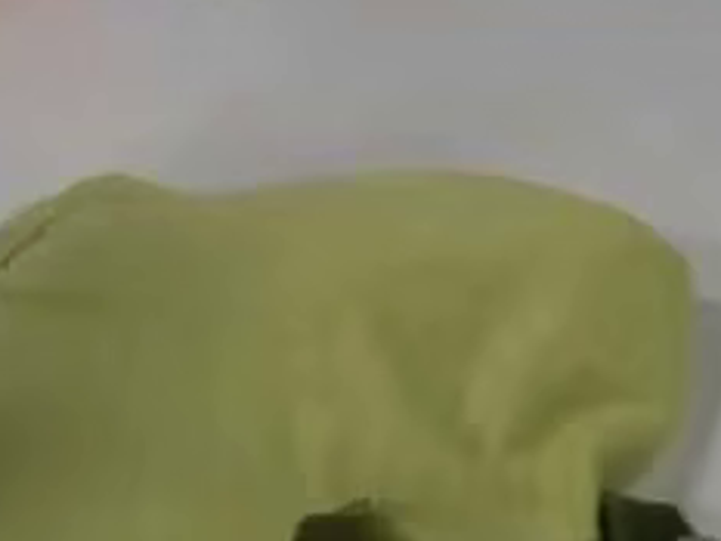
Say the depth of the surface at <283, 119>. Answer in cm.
Roughly 47.9 centimeters.
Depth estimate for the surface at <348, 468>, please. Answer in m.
Roughly 0.249 meters.
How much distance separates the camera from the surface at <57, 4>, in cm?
Roughly 73.5 centimeters.
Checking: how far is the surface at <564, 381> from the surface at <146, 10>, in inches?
Roughly 19.4 inches.
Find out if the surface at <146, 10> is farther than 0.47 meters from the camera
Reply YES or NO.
YES.
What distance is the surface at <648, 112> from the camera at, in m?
Roughly 0.393 meters.
